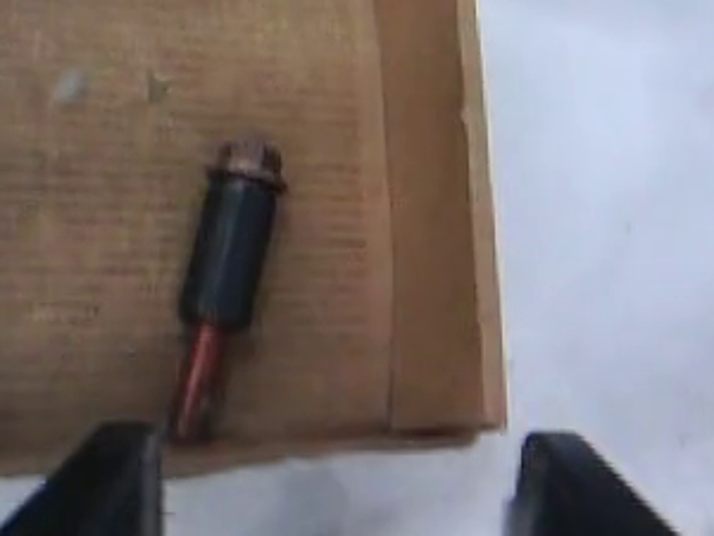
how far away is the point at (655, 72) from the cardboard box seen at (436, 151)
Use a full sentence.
The distance of the cardboard box seen at (436, 151) from the point at (655, 72) is about 9.8 centimetres.
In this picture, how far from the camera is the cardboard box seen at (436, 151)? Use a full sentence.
The cardboard box seen at (436, 151) lies at roughly 28.8 centimetres from the camera.
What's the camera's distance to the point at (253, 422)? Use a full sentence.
From the viewpoint of this photo, the point at (253, 422) is 28.6 centimetres away.
